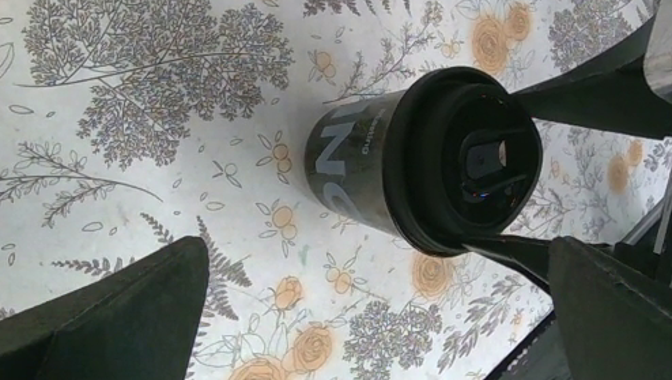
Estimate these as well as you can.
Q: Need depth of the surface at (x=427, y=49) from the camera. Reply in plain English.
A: From where the picture was taken, the surface at (x=427, y=49) is about 39.7 centimetres away.
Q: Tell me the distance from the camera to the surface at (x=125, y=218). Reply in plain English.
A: The camera's distance to the surface at (x=125, y=218) comes out to 29.0 centimetres.
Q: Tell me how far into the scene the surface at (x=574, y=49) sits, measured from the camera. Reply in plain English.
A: The surface at (x=574, y=49) lies at roughly 49.9 centimetres from the camera.
